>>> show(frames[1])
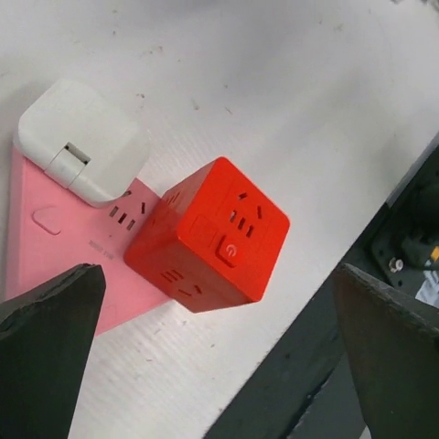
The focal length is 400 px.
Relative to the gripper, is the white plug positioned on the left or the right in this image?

left

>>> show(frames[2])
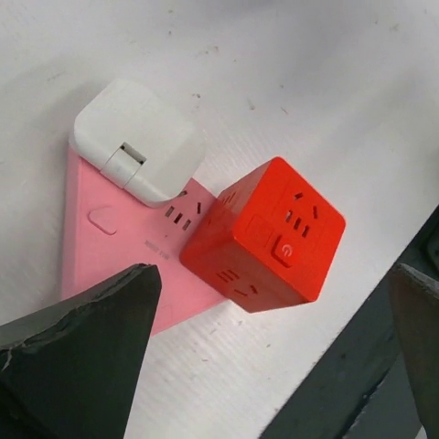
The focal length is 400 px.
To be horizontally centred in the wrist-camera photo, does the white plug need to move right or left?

right

